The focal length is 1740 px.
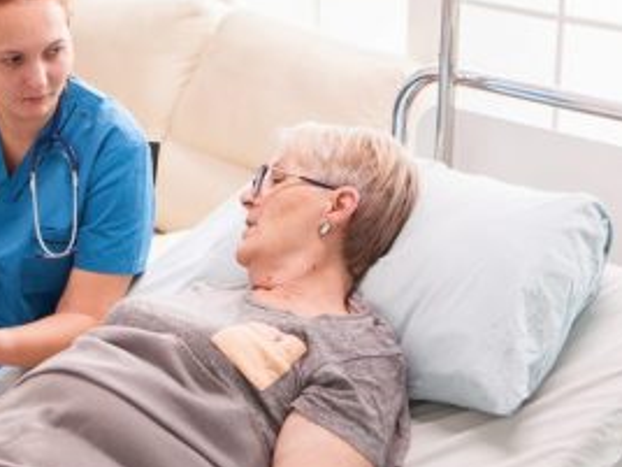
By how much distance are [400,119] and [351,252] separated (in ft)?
1.36

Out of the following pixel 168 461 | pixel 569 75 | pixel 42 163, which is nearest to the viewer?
pixel 168 461

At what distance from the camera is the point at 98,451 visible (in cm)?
191

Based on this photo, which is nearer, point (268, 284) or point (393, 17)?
point (268, 284)

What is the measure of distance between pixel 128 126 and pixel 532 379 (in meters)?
0.69

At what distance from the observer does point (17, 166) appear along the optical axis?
242cm

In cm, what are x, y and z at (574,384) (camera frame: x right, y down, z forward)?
(31, 18, 205)

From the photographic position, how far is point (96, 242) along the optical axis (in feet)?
7.71

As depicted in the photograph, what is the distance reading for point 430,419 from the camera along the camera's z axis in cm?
211

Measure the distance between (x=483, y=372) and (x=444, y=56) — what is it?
61cm

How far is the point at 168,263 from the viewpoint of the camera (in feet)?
8.18

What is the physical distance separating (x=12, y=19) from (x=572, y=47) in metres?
1.33

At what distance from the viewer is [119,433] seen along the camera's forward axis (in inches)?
75.3

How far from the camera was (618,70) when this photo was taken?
3185 millimetres

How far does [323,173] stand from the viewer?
85.6 inches

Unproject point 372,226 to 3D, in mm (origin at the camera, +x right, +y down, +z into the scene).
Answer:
(78, -9, 2210)

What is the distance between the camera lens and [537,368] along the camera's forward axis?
6.74 feet

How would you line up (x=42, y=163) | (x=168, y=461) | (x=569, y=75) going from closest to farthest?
1. (x=168, y=461)
2. (x=42, y=163)
3. (x=569, y=75)

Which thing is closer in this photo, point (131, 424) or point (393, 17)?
point (131, 424)

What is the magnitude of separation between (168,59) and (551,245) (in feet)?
6.11

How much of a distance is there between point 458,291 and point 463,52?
1487 millimetres

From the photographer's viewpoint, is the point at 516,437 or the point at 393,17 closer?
the point at 516,437

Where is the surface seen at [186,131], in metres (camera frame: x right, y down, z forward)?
(-0.27, -0.22, 3.77)
